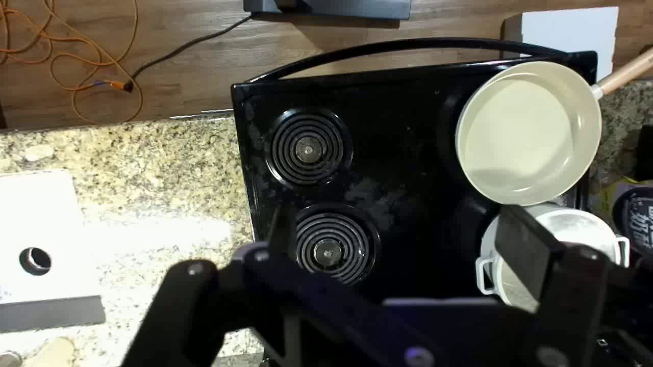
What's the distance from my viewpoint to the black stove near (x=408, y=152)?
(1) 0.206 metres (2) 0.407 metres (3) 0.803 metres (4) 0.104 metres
(3) 0.803 metres
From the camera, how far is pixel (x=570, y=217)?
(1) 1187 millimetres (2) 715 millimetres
(2) 715 millimetres
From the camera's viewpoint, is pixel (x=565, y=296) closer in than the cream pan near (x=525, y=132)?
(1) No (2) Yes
(2) Yes
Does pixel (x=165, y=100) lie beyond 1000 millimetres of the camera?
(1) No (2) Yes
(2) Yes
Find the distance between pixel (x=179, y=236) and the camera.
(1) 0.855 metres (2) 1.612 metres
(1) 0.855 metres
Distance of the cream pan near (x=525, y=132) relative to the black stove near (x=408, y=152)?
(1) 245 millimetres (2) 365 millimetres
(1) 245 millimetres
